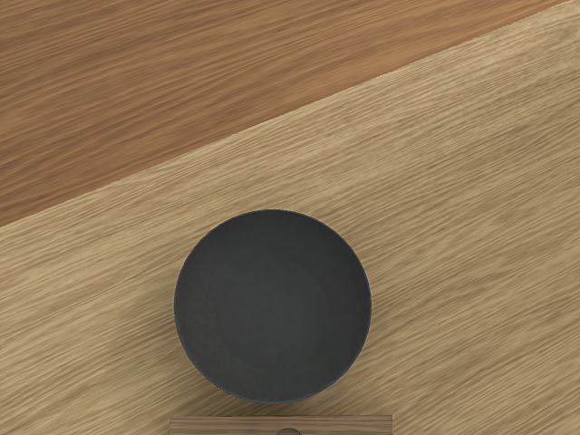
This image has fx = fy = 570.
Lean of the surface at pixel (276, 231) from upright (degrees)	39°
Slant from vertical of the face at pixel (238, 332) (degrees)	90°
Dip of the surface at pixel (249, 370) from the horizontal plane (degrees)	30°
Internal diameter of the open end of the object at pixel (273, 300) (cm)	12.8cm
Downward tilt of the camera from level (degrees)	68°
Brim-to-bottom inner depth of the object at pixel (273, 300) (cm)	3.6cm
